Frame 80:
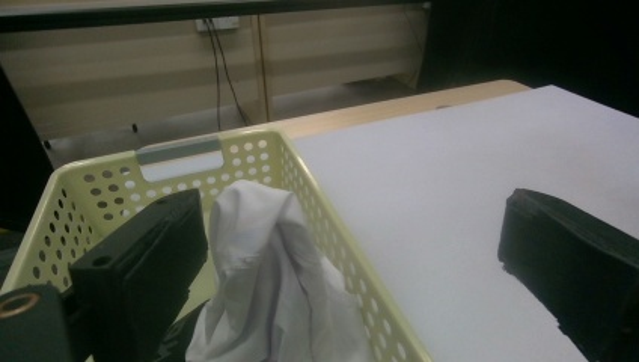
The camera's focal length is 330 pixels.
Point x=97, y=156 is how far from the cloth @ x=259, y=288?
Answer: 171 centimetres
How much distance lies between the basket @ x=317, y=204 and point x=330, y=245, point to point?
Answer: 4 centimetres
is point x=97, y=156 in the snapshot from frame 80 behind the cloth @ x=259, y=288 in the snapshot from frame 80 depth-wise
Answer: Yes
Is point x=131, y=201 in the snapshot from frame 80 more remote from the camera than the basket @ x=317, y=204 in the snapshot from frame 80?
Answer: Yes
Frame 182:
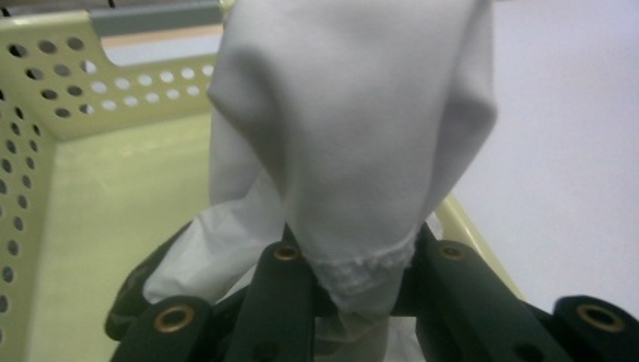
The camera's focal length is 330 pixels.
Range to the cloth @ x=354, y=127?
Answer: 6 centimetres
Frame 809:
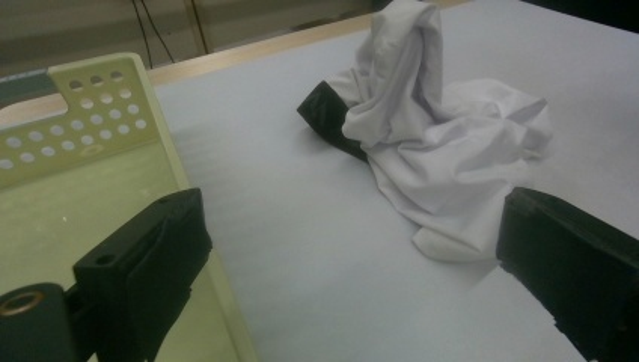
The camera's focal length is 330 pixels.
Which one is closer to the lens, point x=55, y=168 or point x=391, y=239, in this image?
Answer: Point x=391, y=239
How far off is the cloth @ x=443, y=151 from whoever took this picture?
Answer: 23 centimetres
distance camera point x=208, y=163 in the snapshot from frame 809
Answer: 29 centimetres
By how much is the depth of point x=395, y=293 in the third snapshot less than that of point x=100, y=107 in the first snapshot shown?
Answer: 109 centimetres
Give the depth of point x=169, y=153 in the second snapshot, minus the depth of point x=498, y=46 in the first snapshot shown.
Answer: -122 centimetres
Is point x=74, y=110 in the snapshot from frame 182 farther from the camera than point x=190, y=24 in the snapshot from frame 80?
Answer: No
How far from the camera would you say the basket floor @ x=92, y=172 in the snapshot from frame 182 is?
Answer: 23 centimetres
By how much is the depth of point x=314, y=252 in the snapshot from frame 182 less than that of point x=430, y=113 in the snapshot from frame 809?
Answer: 17 centimetres
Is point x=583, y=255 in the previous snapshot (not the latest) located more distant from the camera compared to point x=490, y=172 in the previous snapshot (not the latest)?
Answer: No
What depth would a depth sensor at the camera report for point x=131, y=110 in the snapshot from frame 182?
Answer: 24 centimetres
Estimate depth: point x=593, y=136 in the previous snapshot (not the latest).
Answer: 29 centimetres
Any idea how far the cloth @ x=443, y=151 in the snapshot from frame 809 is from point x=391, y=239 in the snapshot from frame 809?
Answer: 7 centimetres
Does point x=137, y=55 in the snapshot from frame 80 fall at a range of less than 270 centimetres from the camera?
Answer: Yes
